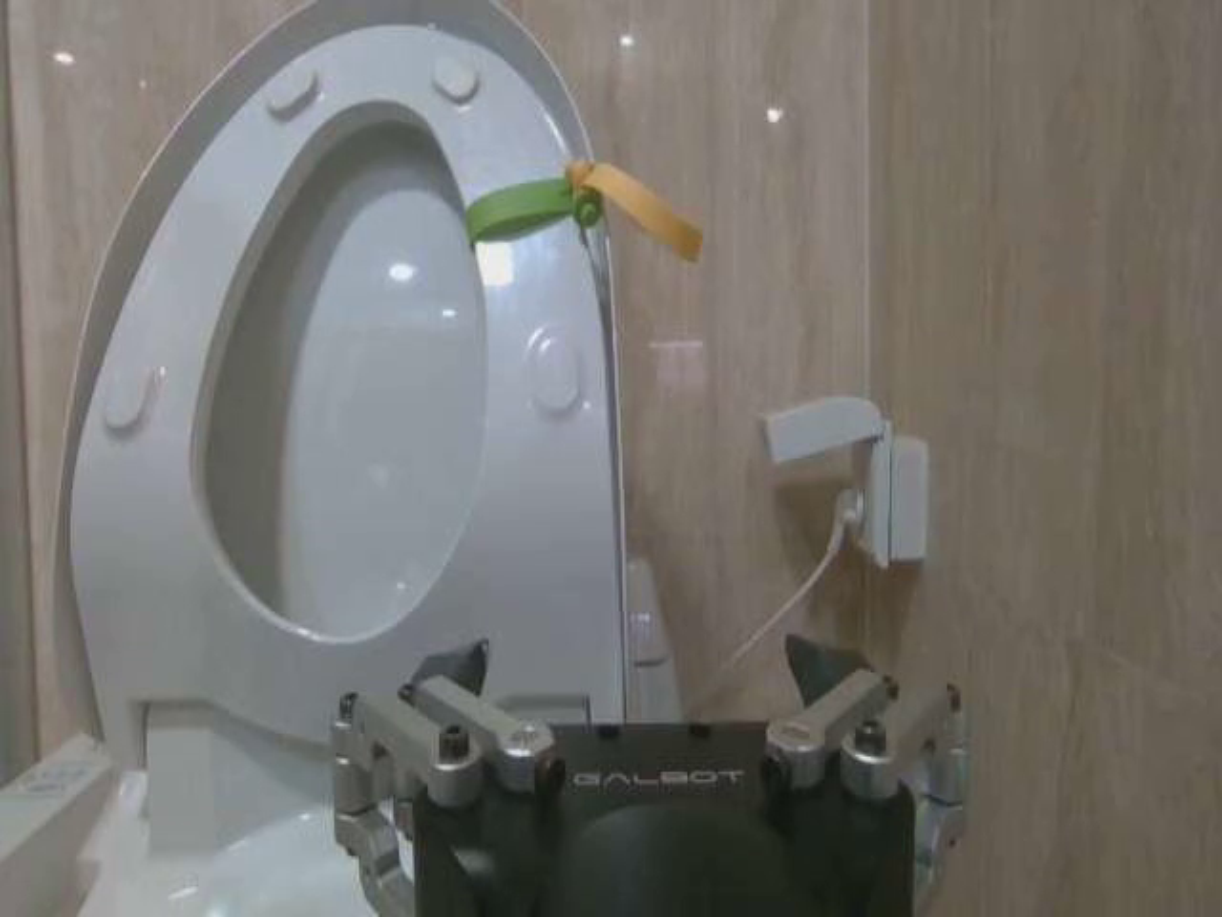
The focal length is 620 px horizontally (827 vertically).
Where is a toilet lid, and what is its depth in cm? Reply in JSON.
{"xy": [340, 472], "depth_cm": 49.4}
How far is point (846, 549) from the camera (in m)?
0.766
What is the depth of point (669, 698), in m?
0.591
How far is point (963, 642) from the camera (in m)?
0.564
